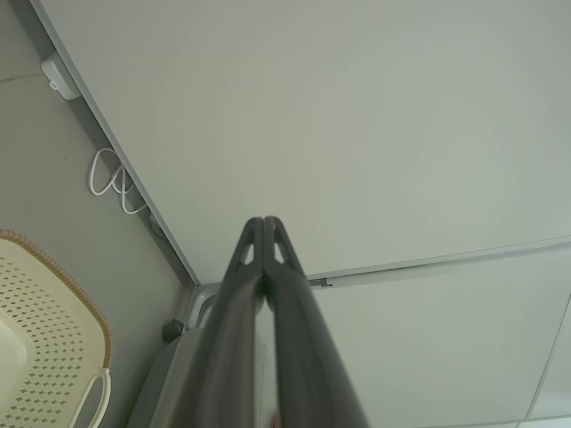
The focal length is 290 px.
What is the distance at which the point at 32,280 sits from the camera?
39.3cm

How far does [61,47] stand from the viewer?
55.2cm

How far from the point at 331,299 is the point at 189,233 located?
1.684 ft

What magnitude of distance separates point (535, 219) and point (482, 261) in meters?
0.17

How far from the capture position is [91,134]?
69.4 cm

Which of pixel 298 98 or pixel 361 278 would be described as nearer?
pixel 298 98

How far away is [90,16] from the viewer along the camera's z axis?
0.52m

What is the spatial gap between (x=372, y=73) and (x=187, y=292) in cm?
88.2

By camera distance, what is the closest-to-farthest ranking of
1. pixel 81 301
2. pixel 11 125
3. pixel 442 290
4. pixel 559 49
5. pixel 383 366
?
1. pixel 81 301
2. pixel 11 125
3. pixel 559 49
4. pixel 442 290
5. pixel 383 366

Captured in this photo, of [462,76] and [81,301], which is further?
[462,76]

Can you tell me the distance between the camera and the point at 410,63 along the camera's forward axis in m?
0.57

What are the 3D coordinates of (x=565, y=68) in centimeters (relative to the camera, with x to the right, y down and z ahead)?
(56.3, -29.4, 56.9)

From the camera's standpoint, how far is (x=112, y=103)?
61.9 centimetres

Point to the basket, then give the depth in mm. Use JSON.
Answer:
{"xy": [40, 297], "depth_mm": 416}

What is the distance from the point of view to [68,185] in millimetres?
606

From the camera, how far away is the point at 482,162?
69.6 centimetres

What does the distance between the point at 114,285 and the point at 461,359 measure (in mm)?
1236

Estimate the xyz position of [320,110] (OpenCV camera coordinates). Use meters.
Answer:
(0.077, -0.226, 0.629)
